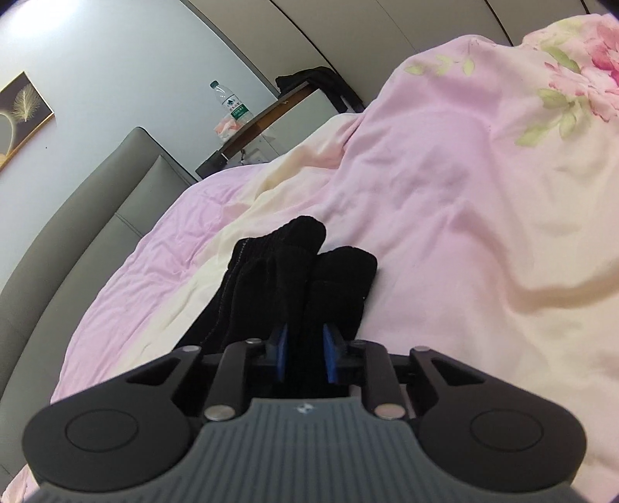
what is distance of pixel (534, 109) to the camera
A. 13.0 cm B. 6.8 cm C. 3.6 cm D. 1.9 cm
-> A
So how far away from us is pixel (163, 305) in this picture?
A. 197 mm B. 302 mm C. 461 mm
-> C
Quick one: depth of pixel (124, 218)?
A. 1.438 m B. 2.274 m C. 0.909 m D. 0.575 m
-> C
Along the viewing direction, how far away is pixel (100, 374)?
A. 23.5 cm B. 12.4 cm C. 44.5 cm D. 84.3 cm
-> C
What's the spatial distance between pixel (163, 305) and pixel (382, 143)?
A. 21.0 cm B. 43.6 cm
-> B
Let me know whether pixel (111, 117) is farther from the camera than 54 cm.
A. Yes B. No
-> A
